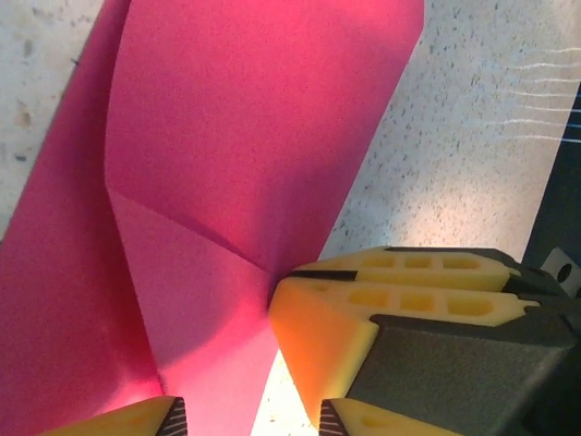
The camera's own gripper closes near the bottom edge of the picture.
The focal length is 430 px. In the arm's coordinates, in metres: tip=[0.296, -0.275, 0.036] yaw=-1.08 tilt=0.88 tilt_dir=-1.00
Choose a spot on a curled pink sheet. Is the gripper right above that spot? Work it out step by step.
Curled pink sheet: at (215, 124)
Going straight down, the gripper lands at: (177, 369)
Gap right in the image ≈ 0.017 m
Gap up in the image ≈ 0.058 m
Image right, in the arm's axes = (cos(yaw), sin(yaw)) = (cos(-1.08), sin(-1.08)) = (0.471, -0.882)
Image up, in the arm's axes = (-sin(yaw), cos(yaw)) = (0.882, 0.471)
Move = gap right × image right + gap up × image up = 0.017 × (0.471, -0.882) + 0.058 × (0.882, 0.471) = (0.059, 0.012) m
Goal = tip + move = (0.296, -0.275) + (0.059, 0.012) = (0.355, -0.263) m
Distance to move = √(0.059² + 0.012²) = 0.060 m
Lined up (within 0.02 m)? 0.060 ≥ 0.02, so no
